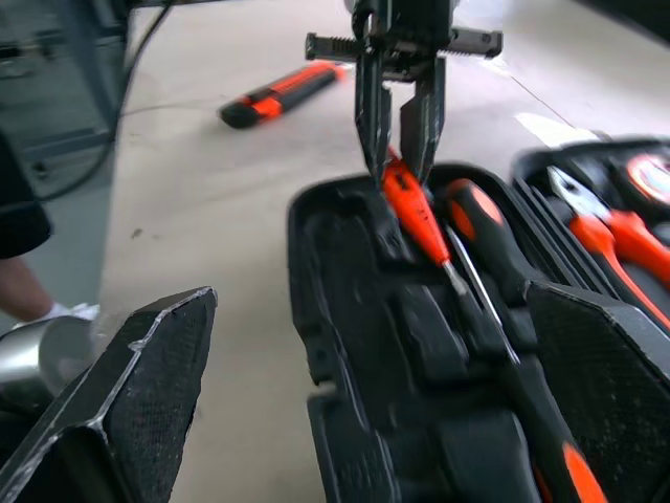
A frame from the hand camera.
how far away is point <380, 420> from the camera in this shot
Use inches. Number only. -> 7.0
Say how far point <535, 75> is from point <331, 473>. Use inches. Number only. -> 16.9
How far from the camera would you say point <35, 343> is? Use inches. Number only. -> 12.9
What's the camera depth reading for point <452, 407>? Use inches. Number only. -> 7.2
Compute the depth of point <500, 104> in camera coordinates. Use inches. Number only. -> 15.0
